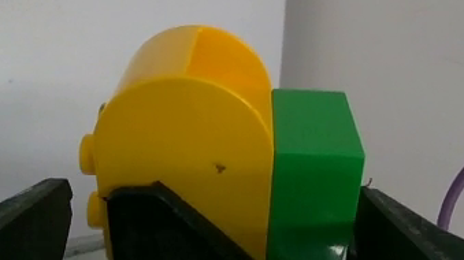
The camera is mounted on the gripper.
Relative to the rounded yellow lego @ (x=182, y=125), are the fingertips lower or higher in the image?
lower
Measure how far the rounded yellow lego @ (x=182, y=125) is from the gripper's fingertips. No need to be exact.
5 cm
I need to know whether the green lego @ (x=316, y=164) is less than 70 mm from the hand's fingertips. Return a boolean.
true
